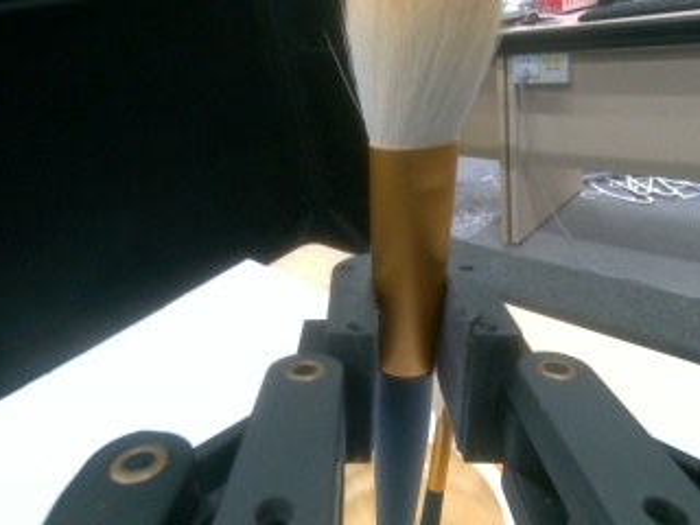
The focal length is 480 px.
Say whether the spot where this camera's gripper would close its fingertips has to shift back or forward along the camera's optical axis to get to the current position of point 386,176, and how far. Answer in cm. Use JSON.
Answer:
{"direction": "back", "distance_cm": 3.3}

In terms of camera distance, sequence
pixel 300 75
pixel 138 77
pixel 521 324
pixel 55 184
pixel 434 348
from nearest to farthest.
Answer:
pixel 434 348
pixel 521 324
pixel 55 184
pixel 138 77
pixel 300 75

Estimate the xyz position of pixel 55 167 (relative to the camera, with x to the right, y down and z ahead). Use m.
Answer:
(-0.569, -0.184, 0.924)

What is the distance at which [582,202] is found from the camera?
2.01m

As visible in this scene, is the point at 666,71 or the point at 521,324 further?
the point at 666,71

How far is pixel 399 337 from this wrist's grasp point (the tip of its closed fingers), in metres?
0.02

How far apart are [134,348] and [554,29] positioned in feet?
4.21

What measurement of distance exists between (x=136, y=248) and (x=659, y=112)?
140.9cm

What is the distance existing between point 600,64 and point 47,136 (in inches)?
55.28

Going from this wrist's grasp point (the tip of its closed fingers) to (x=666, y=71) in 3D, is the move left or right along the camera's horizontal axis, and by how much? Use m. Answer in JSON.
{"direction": "right", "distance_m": 0.831}

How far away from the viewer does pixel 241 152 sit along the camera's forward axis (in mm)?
1243

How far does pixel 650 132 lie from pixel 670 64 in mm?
185

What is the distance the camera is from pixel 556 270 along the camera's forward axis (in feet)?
5.36

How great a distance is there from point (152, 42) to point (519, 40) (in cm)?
95.9

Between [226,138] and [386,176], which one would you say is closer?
[386,176]

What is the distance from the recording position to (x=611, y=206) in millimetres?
1932

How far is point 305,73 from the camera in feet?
4.39

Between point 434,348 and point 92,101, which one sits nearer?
point 434,348

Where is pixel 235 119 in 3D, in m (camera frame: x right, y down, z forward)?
(-0.292, -0.364, 1.213)

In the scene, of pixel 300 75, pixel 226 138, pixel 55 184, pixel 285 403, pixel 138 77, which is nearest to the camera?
pixel 285 403

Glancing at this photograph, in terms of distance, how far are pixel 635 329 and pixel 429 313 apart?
4.859 ft

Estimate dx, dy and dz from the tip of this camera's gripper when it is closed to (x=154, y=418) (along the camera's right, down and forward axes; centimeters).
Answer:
(-17.3, 12.3, 28.3)

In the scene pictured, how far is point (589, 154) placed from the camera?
1.48 metres

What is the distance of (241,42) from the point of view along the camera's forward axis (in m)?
1.20

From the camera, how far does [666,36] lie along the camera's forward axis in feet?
3.55

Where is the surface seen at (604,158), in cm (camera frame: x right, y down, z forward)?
(79.3, -32.3, 146.0)

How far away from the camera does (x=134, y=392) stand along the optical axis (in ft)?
1.41
